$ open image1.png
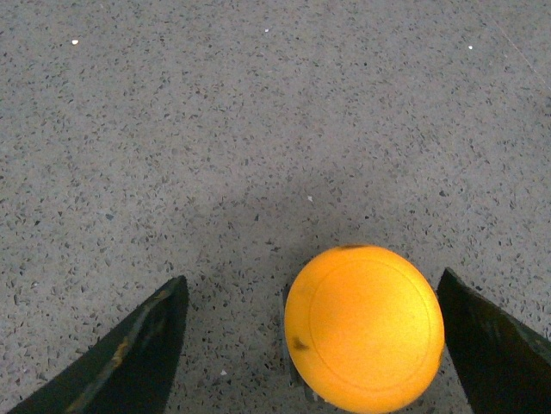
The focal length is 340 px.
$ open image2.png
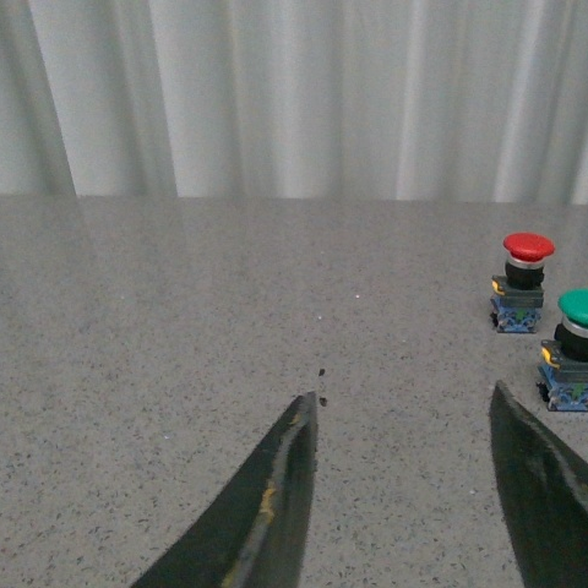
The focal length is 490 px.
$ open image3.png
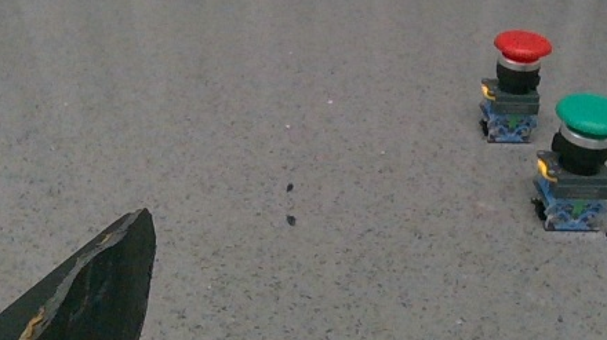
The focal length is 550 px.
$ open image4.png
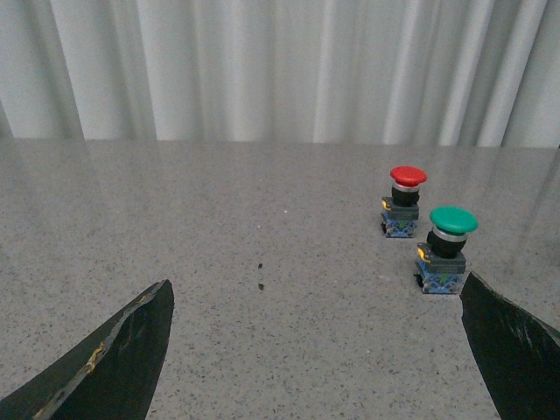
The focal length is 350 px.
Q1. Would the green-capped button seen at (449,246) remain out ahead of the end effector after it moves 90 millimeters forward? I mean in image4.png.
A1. Yes

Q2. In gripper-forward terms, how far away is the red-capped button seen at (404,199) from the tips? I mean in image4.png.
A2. 256 millimeters forward.

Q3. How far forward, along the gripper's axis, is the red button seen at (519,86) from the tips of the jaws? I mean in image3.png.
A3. 256 millimeters ahead.

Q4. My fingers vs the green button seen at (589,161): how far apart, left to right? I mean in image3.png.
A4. 135 millimeters right or so.

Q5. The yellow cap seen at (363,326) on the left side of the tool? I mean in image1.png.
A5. No

